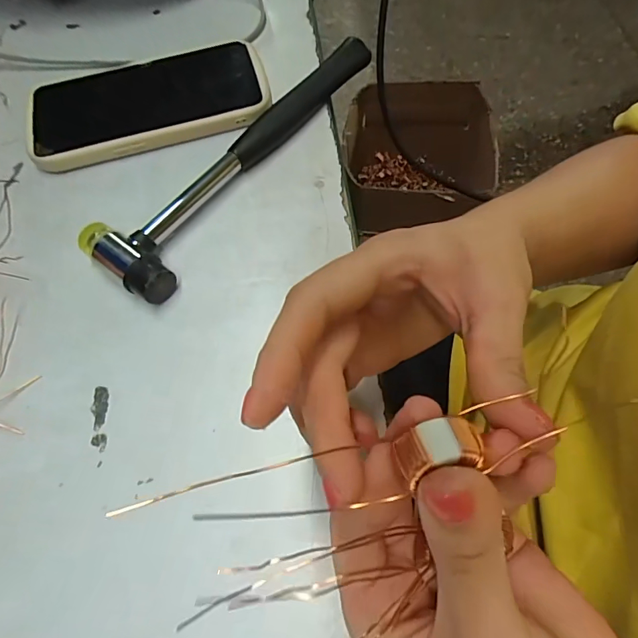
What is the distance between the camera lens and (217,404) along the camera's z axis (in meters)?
0.23

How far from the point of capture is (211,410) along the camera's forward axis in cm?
22.4

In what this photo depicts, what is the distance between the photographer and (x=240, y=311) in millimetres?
245

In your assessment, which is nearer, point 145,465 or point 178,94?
point 145,465

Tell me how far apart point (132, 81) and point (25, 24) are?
0.448 feet

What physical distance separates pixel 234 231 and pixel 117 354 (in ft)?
0.32

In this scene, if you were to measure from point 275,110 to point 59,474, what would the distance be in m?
0.25

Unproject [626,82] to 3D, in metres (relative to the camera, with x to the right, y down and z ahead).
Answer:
(0.914, -0.704, 1.275)

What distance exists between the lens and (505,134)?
4.123ft

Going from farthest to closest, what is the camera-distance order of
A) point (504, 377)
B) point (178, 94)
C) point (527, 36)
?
point (527, 36), point (178, 94), point (504, 377)

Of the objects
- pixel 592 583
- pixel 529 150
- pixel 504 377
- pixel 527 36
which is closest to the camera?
pixel 504 377

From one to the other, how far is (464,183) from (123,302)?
100.6 centimetres

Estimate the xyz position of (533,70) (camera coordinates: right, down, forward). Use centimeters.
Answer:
(65.9, -76.7, 132.0)

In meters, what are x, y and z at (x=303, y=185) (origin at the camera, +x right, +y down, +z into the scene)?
(-0.010, -0.086, 0.279)

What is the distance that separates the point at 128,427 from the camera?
8.79 inches

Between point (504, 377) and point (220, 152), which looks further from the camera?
point (220, 152)

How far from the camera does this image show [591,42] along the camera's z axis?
135.3 centimetres

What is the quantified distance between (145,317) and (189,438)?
0.07 m

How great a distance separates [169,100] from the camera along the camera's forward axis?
34.0cm

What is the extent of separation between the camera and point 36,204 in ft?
0.93

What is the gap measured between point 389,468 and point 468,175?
1.07 metres

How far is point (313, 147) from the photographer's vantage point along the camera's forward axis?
28.9 cm

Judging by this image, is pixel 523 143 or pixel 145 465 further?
pixel 523 143
